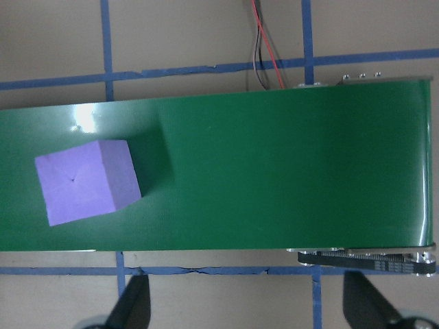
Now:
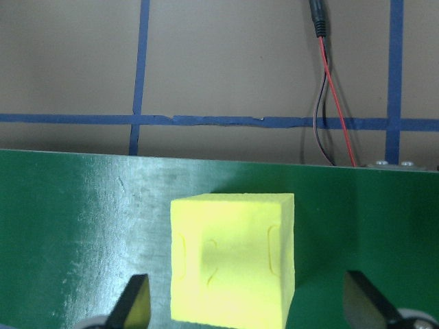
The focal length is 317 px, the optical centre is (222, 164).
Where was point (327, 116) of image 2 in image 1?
[263, 60]
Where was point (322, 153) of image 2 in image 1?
[262, 88]
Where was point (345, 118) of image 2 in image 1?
[275, 60]
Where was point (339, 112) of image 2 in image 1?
[271, 56]
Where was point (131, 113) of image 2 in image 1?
[103, 72]
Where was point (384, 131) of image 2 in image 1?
[303, 67]
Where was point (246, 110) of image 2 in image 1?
[201, 60]
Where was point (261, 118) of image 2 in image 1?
[214, 66]
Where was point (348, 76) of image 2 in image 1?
[274, 28]
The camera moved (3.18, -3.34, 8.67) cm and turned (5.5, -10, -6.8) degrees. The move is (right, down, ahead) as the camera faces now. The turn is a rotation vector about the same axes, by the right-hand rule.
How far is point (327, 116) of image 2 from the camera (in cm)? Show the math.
Same point in image 1: (263, 60)
Lens distortion: small
Corrected for the turn = (263, 60) rotated by (-5.5, 10, 6.8) degrees = (330, 98)
Parallax in y = 98 - 116 = -18 px
Pixels from centre = 98 - 164 = -66 px
Depth = (focal length × move down - pixels from centre × move ahead) / parallax = (317 × (-3.34) - (-66) × 8.67) / (-18) = (-1058.78 - (-572.22)) / (-18) = -486.56 / (-18) = 27.0 cm
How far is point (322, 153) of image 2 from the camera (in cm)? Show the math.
Same point in image 1: (262, 88)
Lens distortion: small
Corrected for the turn = (262, 88) rotated by (-5.5, 10, 6.8) degrees = (326, 126)
Parallax in y = 126 - 153 = -27 px
Pixels from centre = 126 - 164 = -38 px
Depth = (focal length × move down - pixels from centre × move ahead) / parallax = (317 × (-3.34) - (-38) × 8.67) / (-27) = (-1058.78 - (-329.46)) / (-27) = -729.32 / (-27) = 27.0 cm
